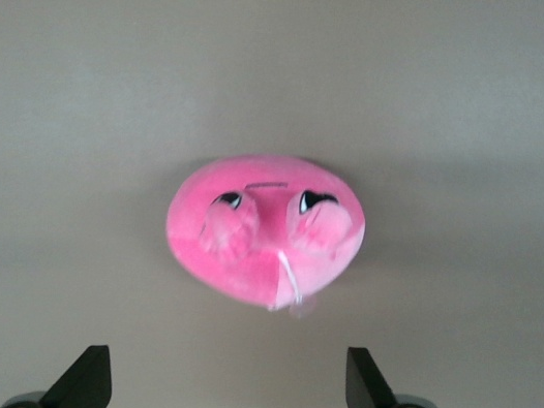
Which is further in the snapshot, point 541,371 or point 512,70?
point 541,371

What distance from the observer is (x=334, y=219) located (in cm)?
27.7

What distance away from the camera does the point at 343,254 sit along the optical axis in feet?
1.127

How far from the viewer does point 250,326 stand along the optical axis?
0.486 metres

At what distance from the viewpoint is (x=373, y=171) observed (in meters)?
0.460

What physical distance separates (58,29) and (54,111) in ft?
0.283

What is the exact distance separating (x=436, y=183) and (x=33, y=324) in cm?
51.4

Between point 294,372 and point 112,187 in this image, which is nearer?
point 112,187

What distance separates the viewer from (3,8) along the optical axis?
0.420 meters

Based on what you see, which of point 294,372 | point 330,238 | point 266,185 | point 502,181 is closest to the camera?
point 330,238

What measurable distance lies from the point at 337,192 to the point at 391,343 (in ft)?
0.793

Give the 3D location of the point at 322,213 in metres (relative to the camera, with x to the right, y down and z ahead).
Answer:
(0.034, 0.007, 0.278)

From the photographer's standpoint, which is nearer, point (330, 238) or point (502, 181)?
point (330, 238)

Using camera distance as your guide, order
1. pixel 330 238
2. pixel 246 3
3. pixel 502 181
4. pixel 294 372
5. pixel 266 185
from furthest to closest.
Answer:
pixel 294 372
pixel 502 181
pixel 246 3
pixel 266 185
pixel 330 238

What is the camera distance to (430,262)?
47.9 centimetres

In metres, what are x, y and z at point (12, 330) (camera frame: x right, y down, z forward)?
(-0.324, 0.158, 0.478)

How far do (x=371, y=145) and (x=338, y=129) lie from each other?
0.041 meters

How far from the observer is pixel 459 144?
0.457 m

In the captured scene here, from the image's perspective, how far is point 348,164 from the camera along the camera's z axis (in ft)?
1.501

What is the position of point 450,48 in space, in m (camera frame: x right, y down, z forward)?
(0.190, -0.167, 0.441)

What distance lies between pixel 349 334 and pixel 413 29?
35.4 centimetres

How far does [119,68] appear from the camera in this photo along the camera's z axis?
1.422ft

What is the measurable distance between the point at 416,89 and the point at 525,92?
120 millimetres
